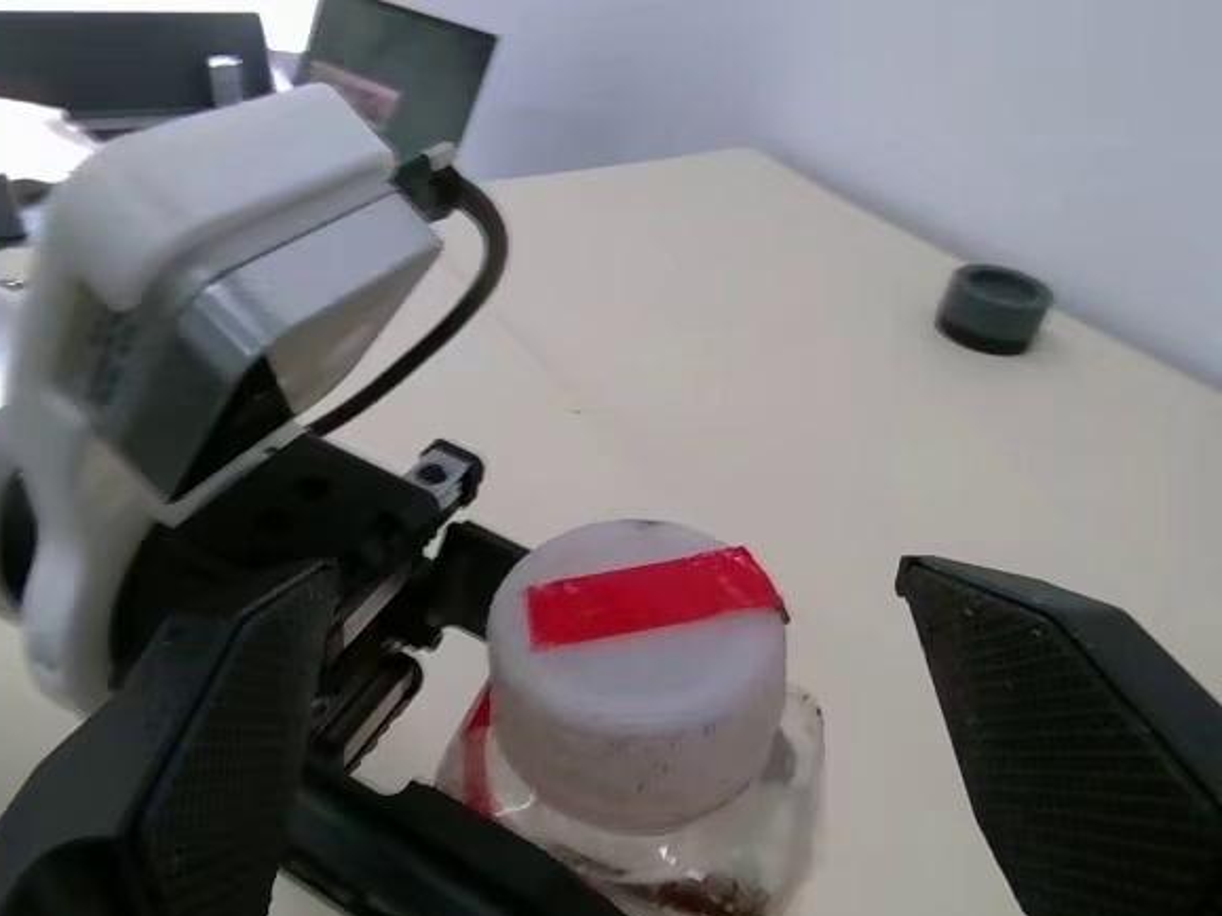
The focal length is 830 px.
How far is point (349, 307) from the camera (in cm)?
9.9
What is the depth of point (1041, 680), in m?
0.076
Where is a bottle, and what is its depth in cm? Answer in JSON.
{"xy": [638, 737], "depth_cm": 9.8}
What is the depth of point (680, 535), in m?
0.121
